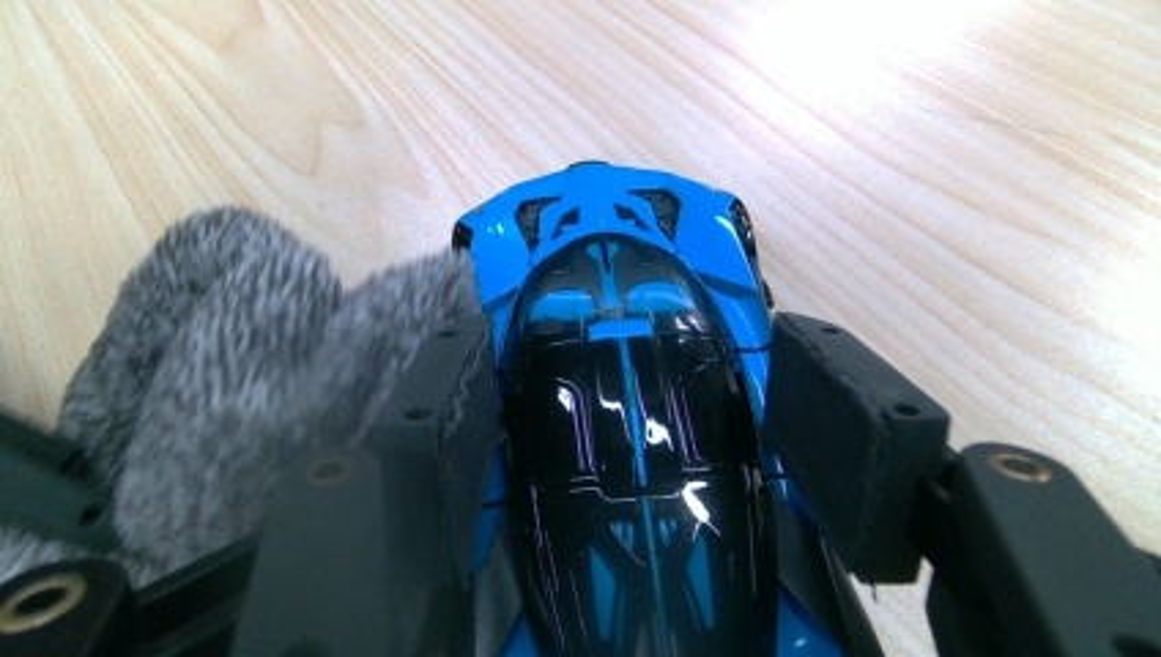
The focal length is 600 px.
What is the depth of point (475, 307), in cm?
10.6
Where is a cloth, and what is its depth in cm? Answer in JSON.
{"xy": [245, 365], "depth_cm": 9.9}
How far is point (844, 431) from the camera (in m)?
0.073
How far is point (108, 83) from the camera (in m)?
0.208
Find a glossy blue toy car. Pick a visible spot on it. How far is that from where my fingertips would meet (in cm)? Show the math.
Where the fingertips would meet: at (626, 362), depth: about 11.2 cm
Glossy blue toy car: at (625, 299), depth: about 10.2 cm
Ahead = object depth - fingertip depth = 10.2 - 11.2 = -1.0 cm
Right of the fingertips: about -0.1 cm
Down from the fingertips: about -1.1 cm
Straight-line distance = sqrt(ahead^2 + right^2 + down^2) = sqrt((-1.0)^2 + (-0.1)^2 + (-1.1)^2) = 1.5 cm
